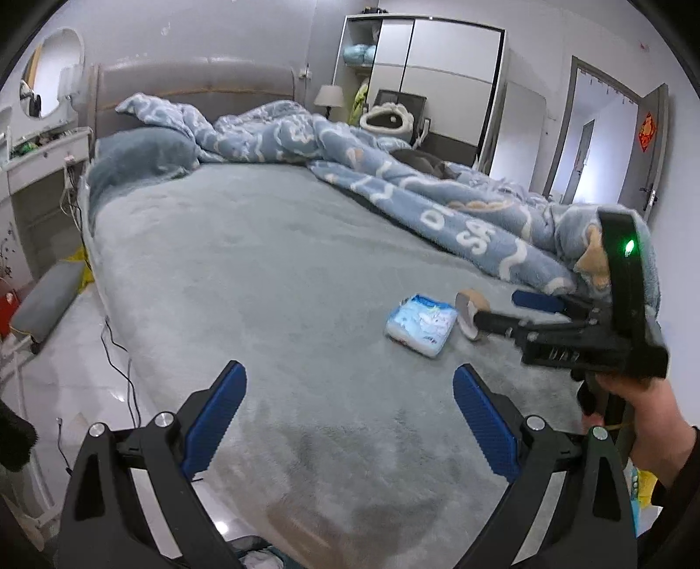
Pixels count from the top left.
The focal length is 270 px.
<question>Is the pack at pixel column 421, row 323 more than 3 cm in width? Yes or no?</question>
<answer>Yes.</answer>
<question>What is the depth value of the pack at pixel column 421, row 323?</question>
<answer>25.0 cm.</answer>
